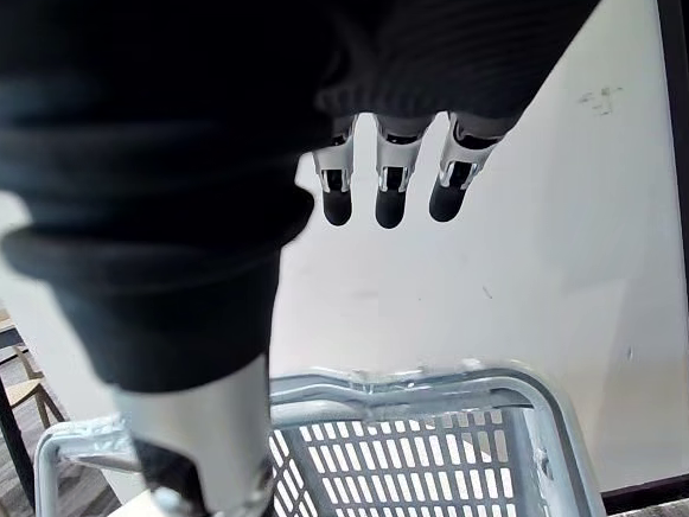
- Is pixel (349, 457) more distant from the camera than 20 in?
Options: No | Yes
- No
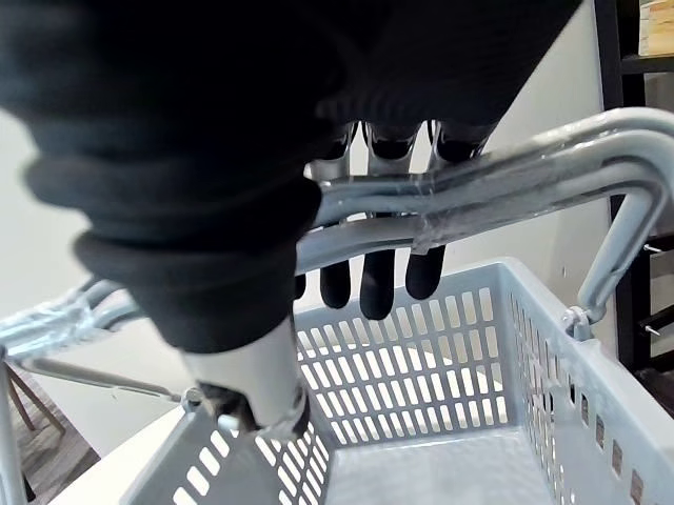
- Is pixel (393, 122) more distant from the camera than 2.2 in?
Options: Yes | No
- Yes
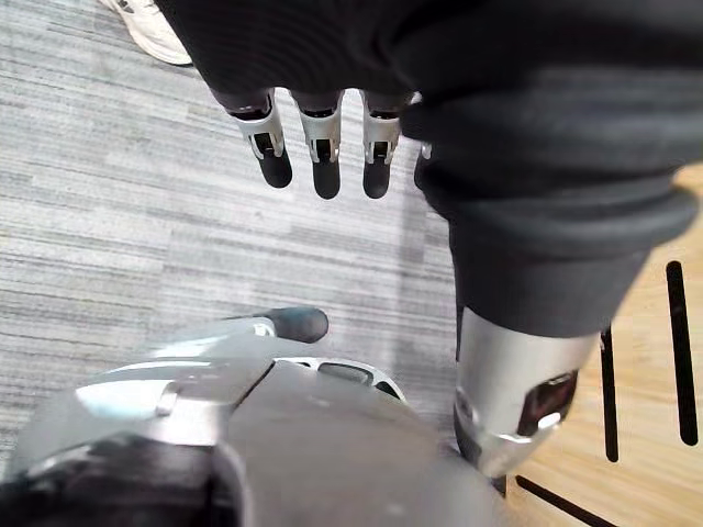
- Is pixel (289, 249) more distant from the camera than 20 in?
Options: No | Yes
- Yes
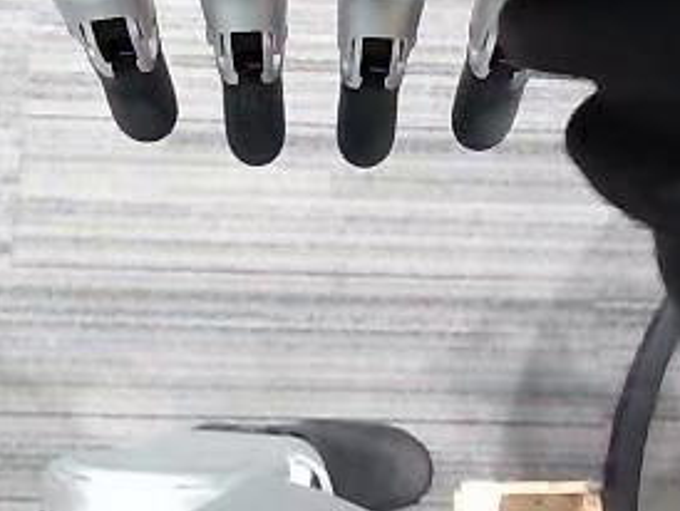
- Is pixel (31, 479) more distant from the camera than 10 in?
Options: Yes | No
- Yes
